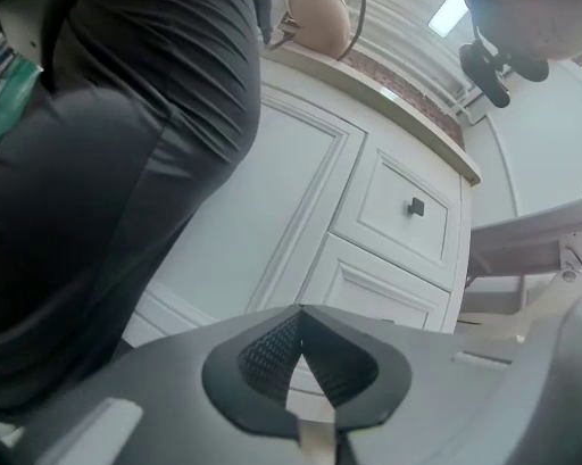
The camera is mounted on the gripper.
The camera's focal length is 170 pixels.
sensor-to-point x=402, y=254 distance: 24.8 cm
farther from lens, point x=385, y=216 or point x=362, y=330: point x=385, y=216
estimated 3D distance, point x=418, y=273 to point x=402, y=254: 4.9 cm
